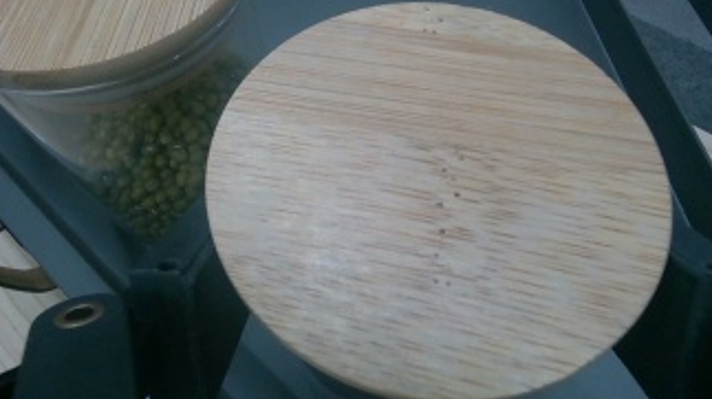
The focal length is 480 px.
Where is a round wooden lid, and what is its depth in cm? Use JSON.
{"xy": [439, 197], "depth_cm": 5.7}
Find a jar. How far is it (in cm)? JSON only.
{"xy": [76, 7], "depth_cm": 8.8}
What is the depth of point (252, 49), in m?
0.110
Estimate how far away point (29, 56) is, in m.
0.081
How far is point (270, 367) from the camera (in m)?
0.117
